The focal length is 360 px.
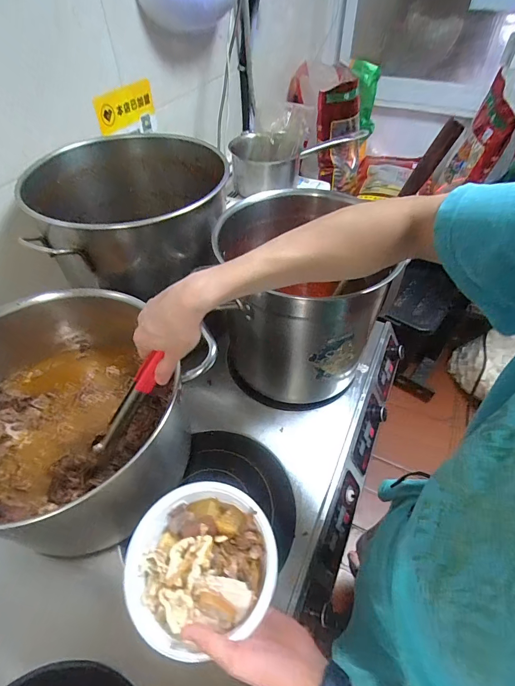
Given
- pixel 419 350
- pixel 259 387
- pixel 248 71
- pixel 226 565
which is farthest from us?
pixel 419 350

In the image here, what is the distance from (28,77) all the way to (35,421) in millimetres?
742

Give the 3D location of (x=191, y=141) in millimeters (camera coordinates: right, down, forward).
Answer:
(-136, -414, 745)

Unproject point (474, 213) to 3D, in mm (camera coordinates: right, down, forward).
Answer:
(198, -118, 330)

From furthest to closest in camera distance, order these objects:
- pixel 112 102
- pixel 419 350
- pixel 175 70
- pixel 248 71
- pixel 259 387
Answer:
pixel 419 350 → pixel 248 71 → pixel 175 70 → pixel 112 102 → pixel 259 387

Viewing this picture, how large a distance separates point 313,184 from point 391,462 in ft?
3.87

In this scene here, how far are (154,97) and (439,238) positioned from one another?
0.93 m

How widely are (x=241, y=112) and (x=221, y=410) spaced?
3.076 feet

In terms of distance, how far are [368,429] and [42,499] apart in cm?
57.8

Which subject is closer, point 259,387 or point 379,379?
point 259,387

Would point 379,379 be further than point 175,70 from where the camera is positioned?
No

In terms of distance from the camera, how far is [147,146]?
0.73m

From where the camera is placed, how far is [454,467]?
14.13 inches

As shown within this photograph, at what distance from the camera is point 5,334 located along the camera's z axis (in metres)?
0.60

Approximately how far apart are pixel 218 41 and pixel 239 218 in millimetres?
540

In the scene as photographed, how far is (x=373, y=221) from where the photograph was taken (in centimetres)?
38.4

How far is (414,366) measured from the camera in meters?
1.84

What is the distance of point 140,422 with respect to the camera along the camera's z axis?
57.5 centimetres

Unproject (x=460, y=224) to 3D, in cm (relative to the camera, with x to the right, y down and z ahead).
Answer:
(19.0, -11.1, 33.9)

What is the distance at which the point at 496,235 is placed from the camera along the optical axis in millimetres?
317

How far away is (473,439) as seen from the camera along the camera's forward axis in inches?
13.58

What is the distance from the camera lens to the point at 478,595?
271 mm

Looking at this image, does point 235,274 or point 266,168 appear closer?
point 235,274
